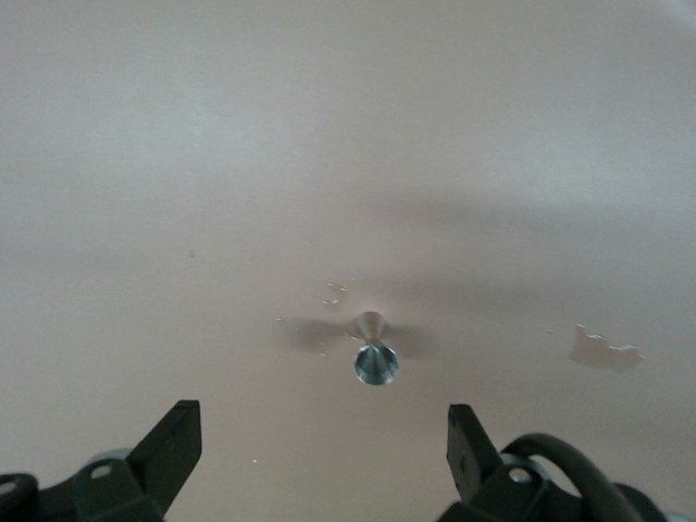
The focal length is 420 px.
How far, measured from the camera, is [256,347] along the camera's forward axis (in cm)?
57.0

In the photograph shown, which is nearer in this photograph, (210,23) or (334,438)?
(210,23)

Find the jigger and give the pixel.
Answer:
(374, 353)

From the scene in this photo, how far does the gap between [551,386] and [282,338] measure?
1.267 ft

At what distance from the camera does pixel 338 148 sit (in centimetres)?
51.7

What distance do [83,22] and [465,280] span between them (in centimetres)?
55.3

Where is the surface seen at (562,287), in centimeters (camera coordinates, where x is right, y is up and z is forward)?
(28.4, -3.0, 56.4)

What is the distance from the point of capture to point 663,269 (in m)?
0.562

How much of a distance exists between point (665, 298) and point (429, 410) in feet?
1.175

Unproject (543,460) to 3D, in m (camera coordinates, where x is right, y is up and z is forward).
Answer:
(0.276, -0.280, 0.601)

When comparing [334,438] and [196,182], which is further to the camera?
[334,438]

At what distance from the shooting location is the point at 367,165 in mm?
523

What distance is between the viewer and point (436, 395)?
593mm

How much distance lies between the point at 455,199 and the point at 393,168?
8.9 centimetres

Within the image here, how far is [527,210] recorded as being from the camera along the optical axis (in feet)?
1.772

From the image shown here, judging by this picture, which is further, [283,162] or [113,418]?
[113,418]

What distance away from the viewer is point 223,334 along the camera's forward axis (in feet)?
1.853

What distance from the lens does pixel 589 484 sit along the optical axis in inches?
17.08
